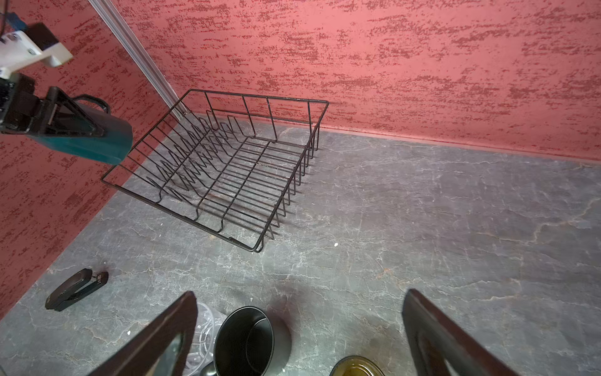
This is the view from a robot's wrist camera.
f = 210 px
1. Pixel (331,211) and pixel (418,264): which one is nearer to the camera?
pixel (418,264)
2. need distance pixel (192,361) to pixel (450,17)
Roughly is fine.
67 cm
3. Check: pixel (192,361) nearer than 26 cm to camera? Reply YES or NO.
NO
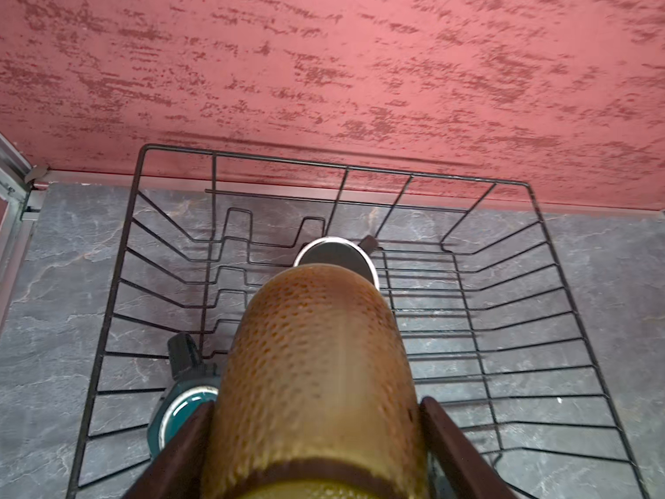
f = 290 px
4. Pixel (343,252) and pixel (508,252): which one is nearer to the camera?
pixel (343,252)
5. need distance pixel (565,193) to pixel (343,252)
Roughly is fine.
53 cm
6. Check: pixel (393,151) nearer than 70 cm to camera? Reply YES or NO.
YES
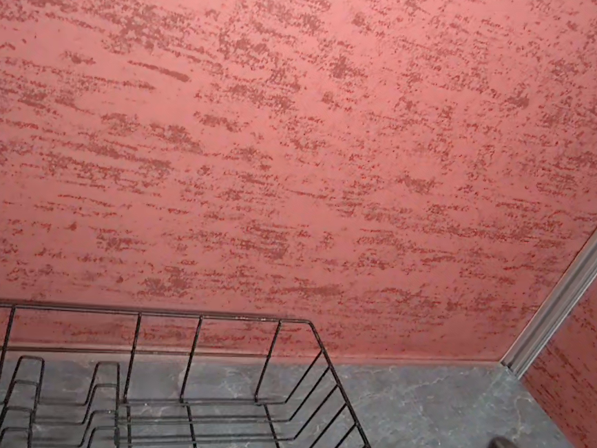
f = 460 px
7. Pixel (57,445) and pixel (346,375): which one is nearer to the camera?
pixel (57,445)
8. need distance pixel (248,342) to pixel (346,375)
Roughly is fine.
17 cm
9. Check: pixel (248,342) nearer than 200 cm to camera? Reply YES or NO.
YES
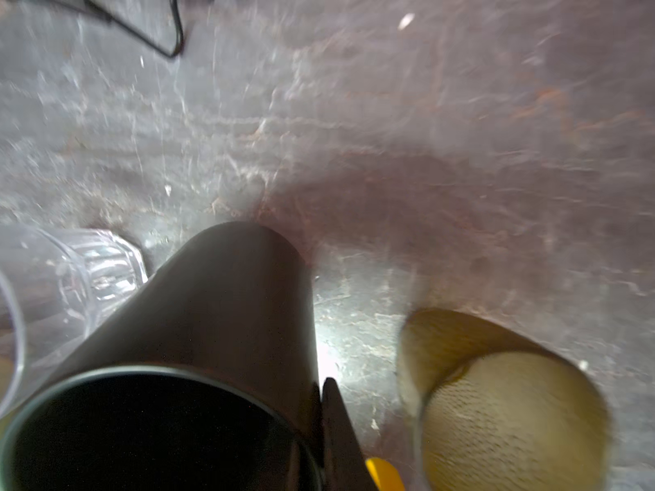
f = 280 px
10. Pixel (323,409) and pixel (325,346): which one is nearer to the camera?
pixel (323,409)
11. need distance pixel (148,57) to pixel (325,346)
Roughly is fine.
22 cm
12. Check: pixel (499,375) nearer than 5 cm to camera? Reply YES or NO.
NO
